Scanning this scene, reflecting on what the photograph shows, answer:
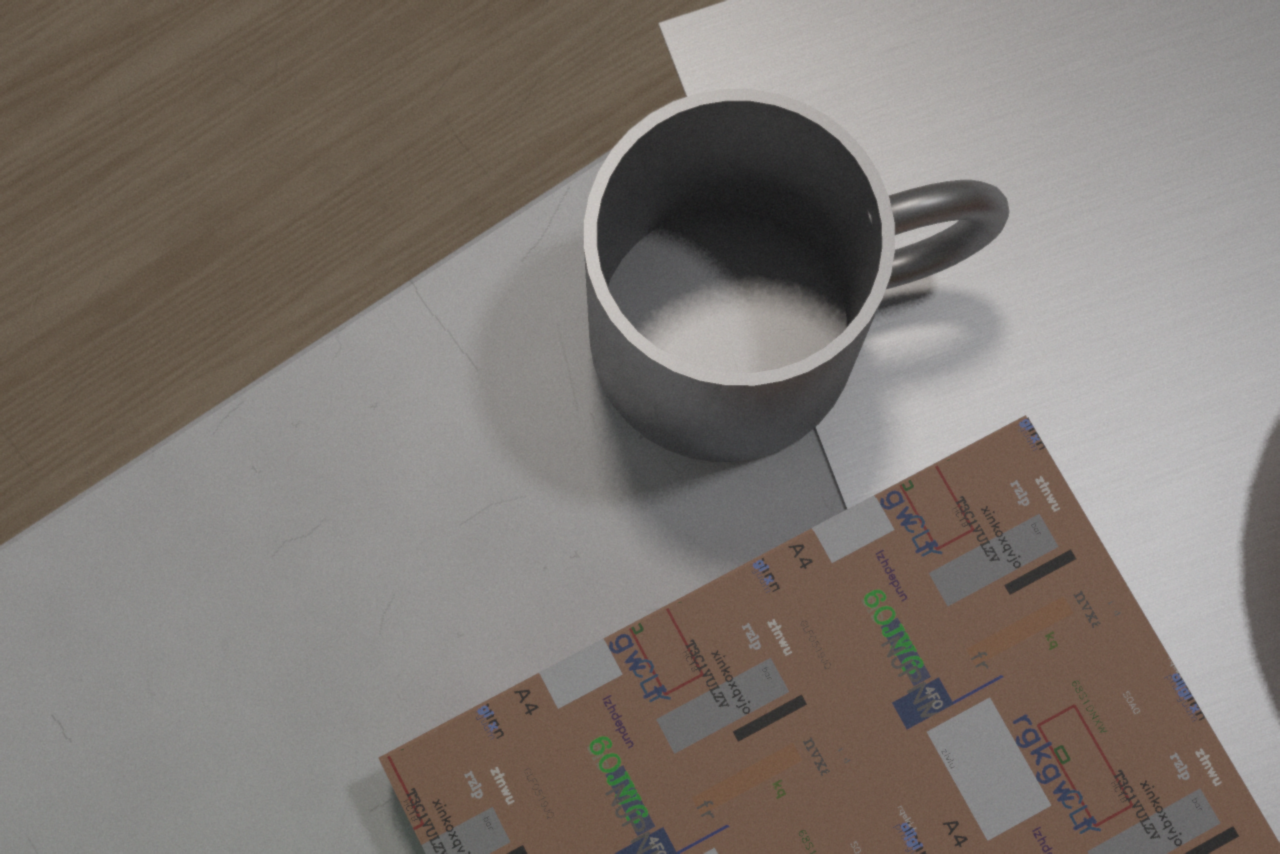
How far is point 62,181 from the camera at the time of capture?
1237 millimetres

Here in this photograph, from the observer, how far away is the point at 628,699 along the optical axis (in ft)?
1.734

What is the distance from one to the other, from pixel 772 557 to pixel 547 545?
6.7 cm

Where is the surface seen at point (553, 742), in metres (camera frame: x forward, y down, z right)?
(0.526, 0.080, -0.022)

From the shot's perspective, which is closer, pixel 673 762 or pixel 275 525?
pixel 673 762

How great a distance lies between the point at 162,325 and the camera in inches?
47.92

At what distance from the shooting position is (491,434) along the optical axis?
0.575 meters

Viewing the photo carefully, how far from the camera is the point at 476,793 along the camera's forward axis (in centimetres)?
52.3

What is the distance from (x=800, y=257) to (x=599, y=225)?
0.090m

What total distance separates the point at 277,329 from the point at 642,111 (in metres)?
0.253

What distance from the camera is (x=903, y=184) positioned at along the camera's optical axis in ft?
1.938

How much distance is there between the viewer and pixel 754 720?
1.731 feet

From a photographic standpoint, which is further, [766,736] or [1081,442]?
[1081,442]

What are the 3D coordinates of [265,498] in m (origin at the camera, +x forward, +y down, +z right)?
(0.570, 0.020, -0.103)

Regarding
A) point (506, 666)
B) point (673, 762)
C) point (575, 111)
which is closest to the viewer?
point (673, 762)

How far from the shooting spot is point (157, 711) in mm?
557

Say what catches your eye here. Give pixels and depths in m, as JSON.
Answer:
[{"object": "mug", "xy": [751, 267], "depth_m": 0.580}]

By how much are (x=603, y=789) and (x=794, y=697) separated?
2.11 inches
